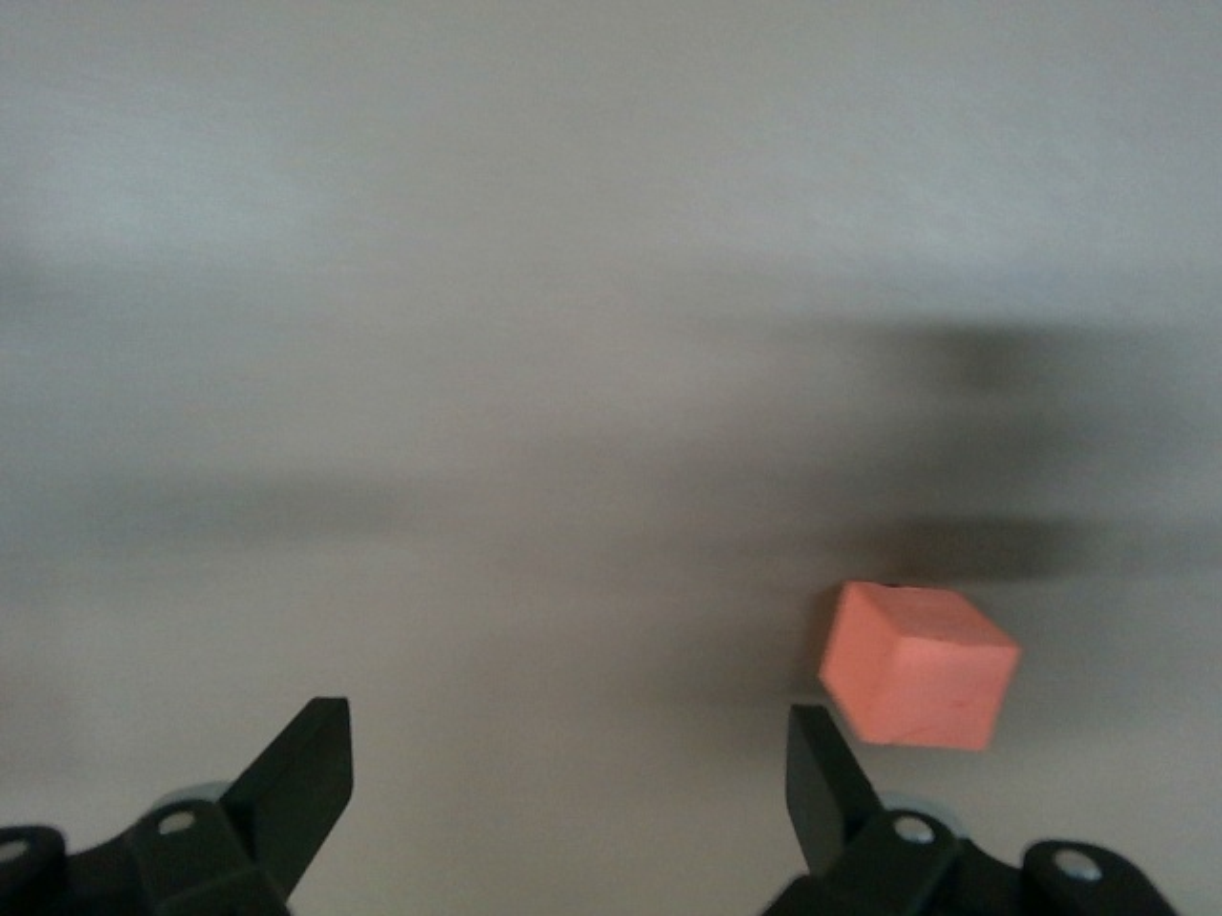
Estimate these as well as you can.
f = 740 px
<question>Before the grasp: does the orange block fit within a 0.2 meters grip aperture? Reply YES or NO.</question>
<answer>YES</answer>
